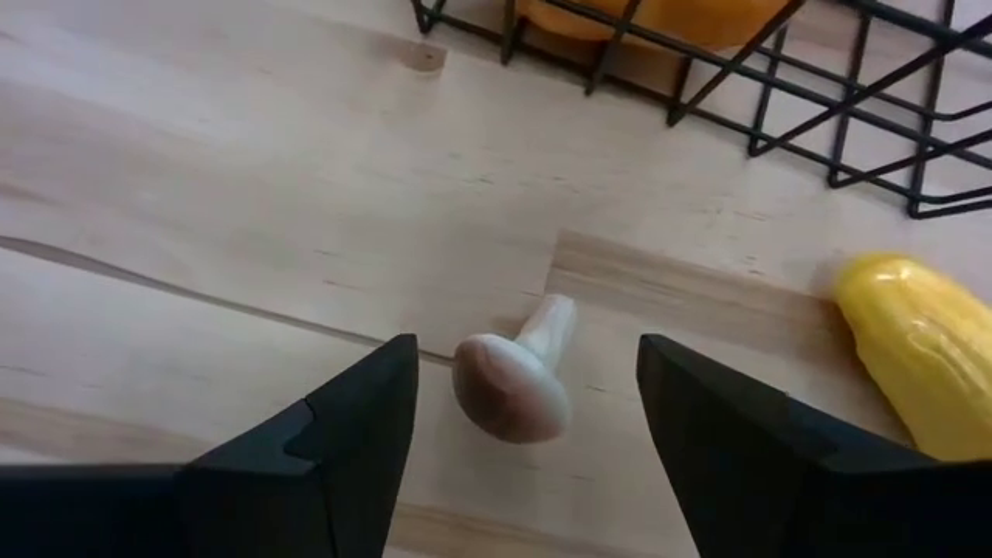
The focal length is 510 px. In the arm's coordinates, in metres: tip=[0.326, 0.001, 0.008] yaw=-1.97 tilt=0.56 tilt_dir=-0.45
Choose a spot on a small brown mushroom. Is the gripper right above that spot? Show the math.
Small brown mushroom: pixel (512, 382)
Spot straight below the gripper: (541, 361)
Error right in the image ≈ -0.006 m
Error up in the image ≈ -0.005 m
Image right, in the arm's axes = (cos(yaw), sin(yaw)) = (cos(-1.97), sin(-1.97)) = (-0.389, -0.921)
Image up, in the arm's axes = (-sin(yaw), cos(yaw)) = (0.921, -0.389)
Move = error right × image right + error up × image up = -0.006 × (-0.389, -0.921) + (-0.005) × (0.921, -0.389) = (-0.002, 0.007) m
Goal = tip + move = (0.326, 0.001) + (-0.002, 0.007) = (0.324, 0.008) m
Distance to move = √((-0.002)² + 0.007²) = 0.007 m
Lined up (within 0.02 m)? 0.007 < 0.02, so yes
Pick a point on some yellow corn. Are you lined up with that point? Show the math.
Yellow corn: pixel (927, 349)
Spot straight below the gripper: (541, 361)
Error right in the image ≈ 0.092 m
Error up in the image ≈ 0.003 m
Image right, in the arm's axes = (cos(yaw), sin(yaw)) = (cos(-1.97), sin(-1.97)) = (-0.389, -0.921)
Image up, in the arm's axes = (-sin(yaw), cos(yaw)) = (0.921, -0.389)
Move = error right × image right + error up × image up = 0.092 × (-0.389, -0.921) + 0.003 × (0.921, -0.389) = (-0.033, -0.086) m
Goal = tip + move = (0.326, 0.001) + (-0.033, -0.086) = (0.293, -0.085) m
Distance to move = √((-0.033)² + (-0.086)²) = 0.092 m
Lined up (within 0.02 m)? 0.092 ≥ 0.02, so no
